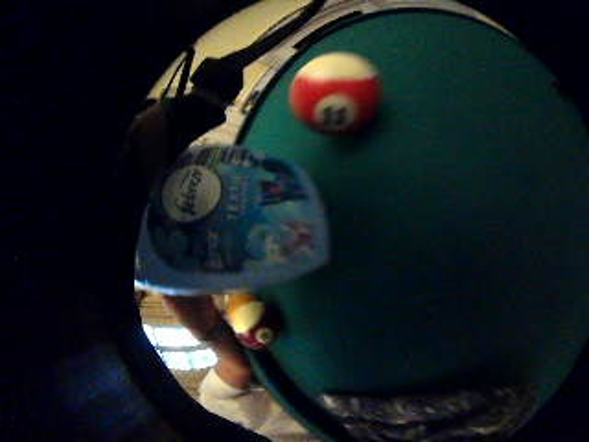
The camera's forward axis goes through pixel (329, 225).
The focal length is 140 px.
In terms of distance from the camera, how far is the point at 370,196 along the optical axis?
3.28 inches

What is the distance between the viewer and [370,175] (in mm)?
84

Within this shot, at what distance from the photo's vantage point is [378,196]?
80 mm

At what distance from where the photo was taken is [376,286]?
0.08 meters

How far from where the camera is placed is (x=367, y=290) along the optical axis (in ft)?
0.26

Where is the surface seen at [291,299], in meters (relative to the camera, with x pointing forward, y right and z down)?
(0.128, -0.038, 0.074)

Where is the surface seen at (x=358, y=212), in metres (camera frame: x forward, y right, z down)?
(0.088, 0.018, -0.008)

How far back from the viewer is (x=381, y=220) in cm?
7.8

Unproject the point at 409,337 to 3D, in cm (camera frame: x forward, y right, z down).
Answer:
(5.7, 4.5, 6.4)

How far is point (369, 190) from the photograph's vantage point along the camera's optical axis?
84 mm

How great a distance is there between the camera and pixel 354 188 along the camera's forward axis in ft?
0.30

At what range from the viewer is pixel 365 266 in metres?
0.08
